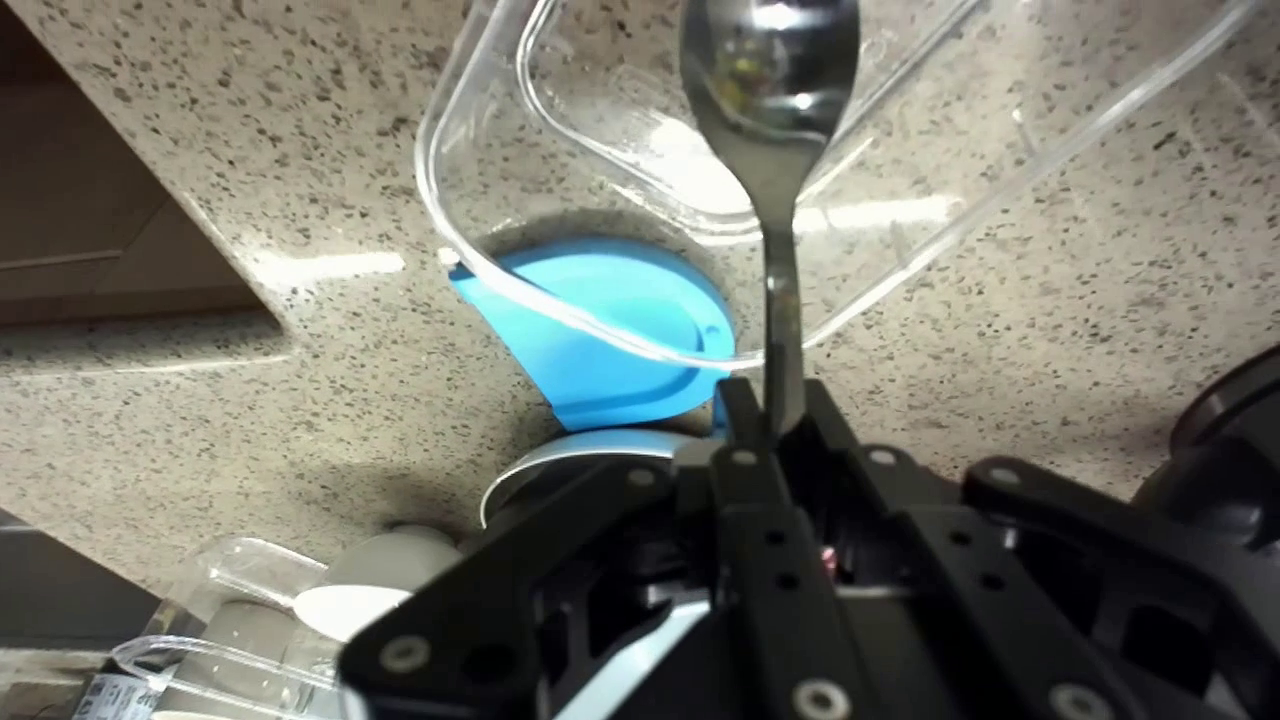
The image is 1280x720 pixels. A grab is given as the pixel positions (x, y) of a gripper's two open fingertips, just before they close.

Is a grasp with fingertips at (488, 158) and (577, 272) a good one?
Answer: No

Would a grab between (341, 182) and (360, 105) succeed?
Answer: No

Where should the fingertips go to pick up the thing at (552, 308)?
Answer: [[510, 250], [538, 182]]

